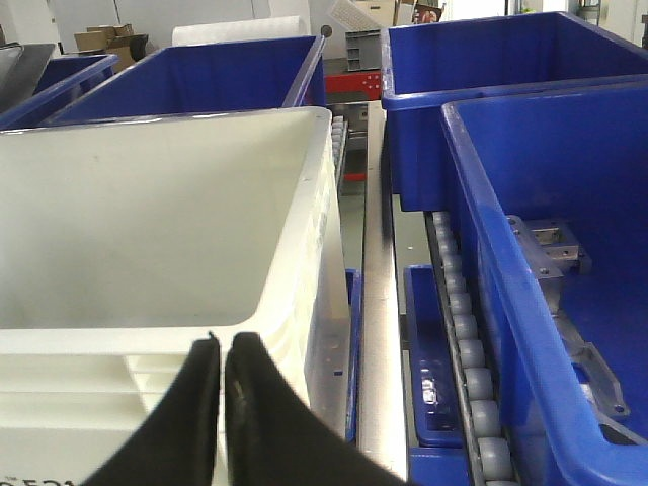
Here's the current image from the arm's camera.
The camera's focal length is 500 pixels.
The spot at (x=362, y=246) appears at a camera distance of 0.604 m.
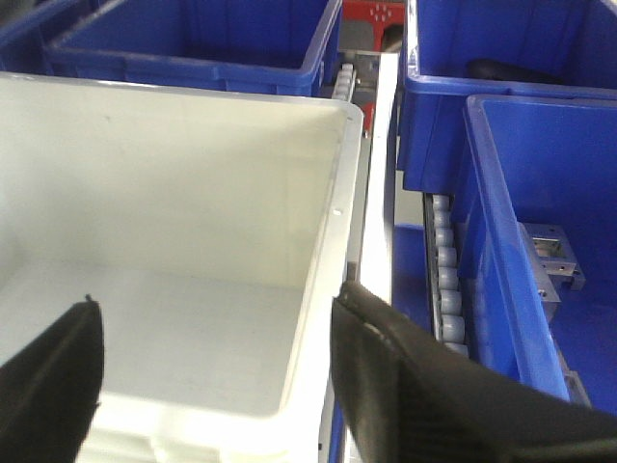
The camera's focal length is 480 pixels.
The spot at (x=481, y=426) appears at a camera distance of 0.060 m.
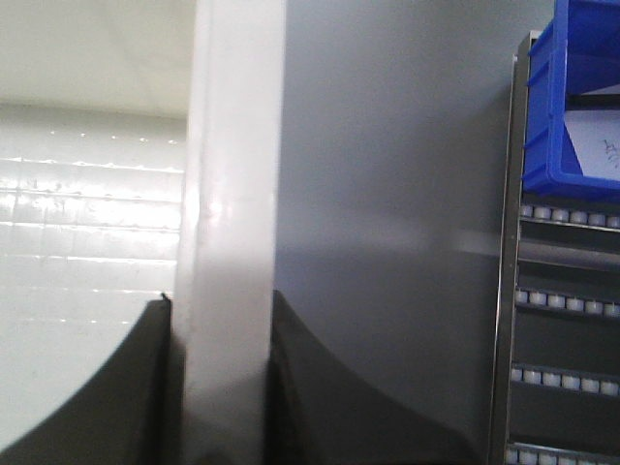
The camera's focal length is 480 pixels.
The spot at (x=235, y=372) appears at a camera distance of 0.086 m.
